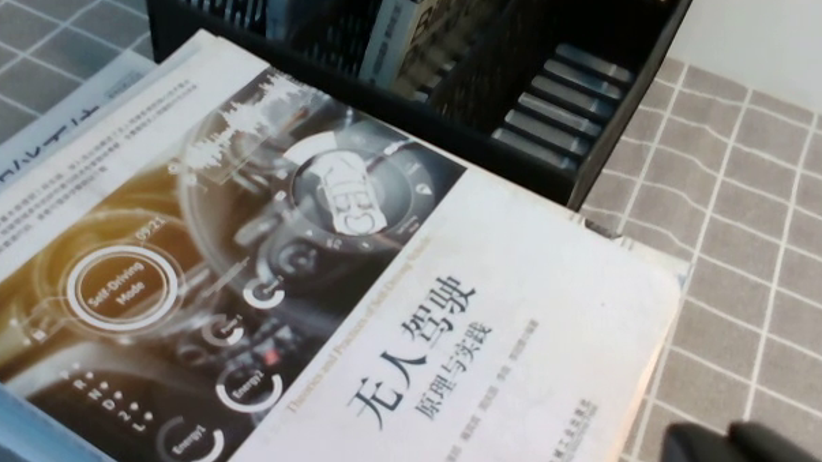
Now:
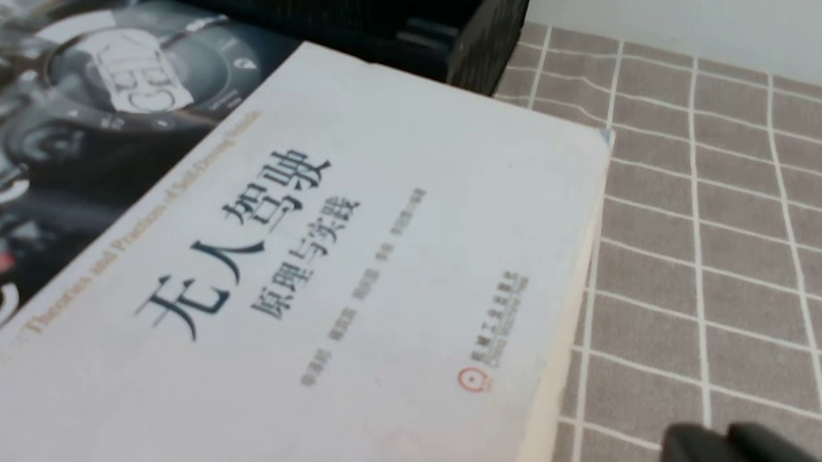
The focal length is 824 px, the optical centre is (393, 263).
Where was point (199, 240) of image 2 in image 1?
[386, 351]
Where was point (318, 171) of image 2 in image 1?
[466, 297]
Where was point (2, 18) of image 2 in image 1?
[260, 136]
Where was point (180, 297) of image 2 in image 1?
[373, 396]
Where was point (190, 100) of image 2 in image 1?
[384, 223]
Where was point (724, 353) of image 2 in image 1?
[765, 415]
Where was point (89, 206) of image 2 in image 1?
[320, 315]
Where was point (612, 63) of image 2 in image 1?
[737, 112]
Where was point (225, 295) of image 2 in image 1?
[400, 396]
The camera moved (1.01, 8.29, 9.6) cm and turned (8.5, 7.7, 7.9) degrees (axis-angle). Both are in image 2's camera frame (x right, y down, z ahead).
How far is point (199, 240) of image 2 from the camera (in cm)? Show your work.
Same point in image 1: (386, 351)
Lens distortion: small
With the camera's turn undone = (386, 351) rotated by (-8.5, -7.7, -7.9) degrees = (294, 487)
Disparity in y = 487 − 240 = 247 px
Pixels from centre = 487 − 263 = 224 px
Depth = (focal length × move down − pixels from centre × move ahead) / disparity = (824 × 8.29 − 224 × 9.6) / 247 = (6830.96 − 2150.4) / 247 = 4680.56 / 247 = 18.9 cm
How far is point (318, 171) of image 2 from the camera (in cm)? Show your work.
Same point in image 1: (466, 297)
Lens distortion: small
With the camera's turn undone = (466, 297) rotated by (-8.5, -7.7, -7.9) degrees = (368, 418)
Disparity in y = 418 − 171 = 247 px
Pixels from centre = 418 − 263 = 155 px
Depth = (focal length × move down − pixels from centre × move ahead) / disparity = (824 × 8.29 − 155 × 9.6) / 247 = (6830.96 − 1488) / 247 = 5342.96 / 247 = 21.6 cm
